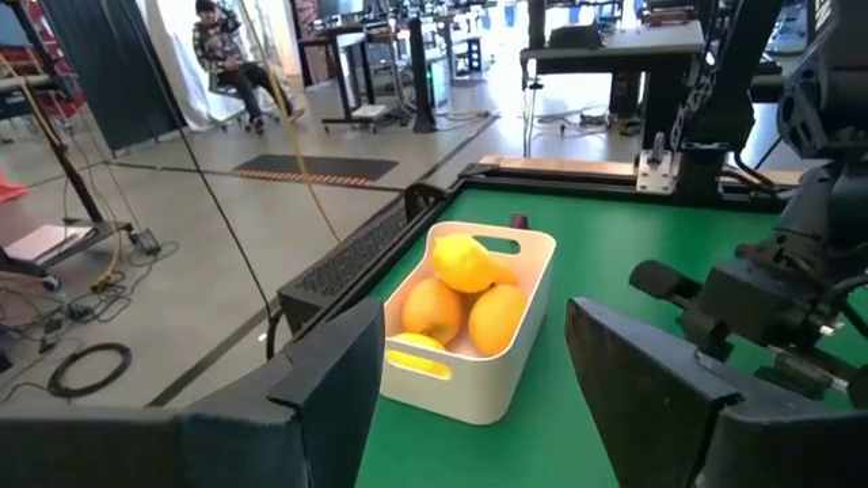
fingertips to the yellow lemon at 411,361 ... 24.7 centimetres.
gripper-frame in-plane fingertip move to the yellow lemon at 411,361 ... Left 3.1 centimetres; down 14.6 centimetres.
